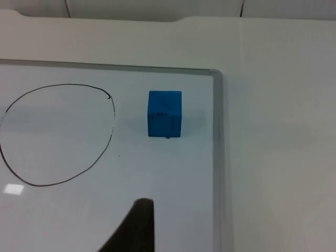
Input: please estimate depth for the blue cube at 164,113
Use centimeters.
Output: It's 44.6 centimeters away.
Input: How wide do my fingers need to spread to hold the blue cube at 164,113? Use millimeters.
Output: 48 millimeters, roughly.
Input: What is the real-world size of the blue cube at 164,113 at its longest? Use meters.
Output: About 0.069 meters.
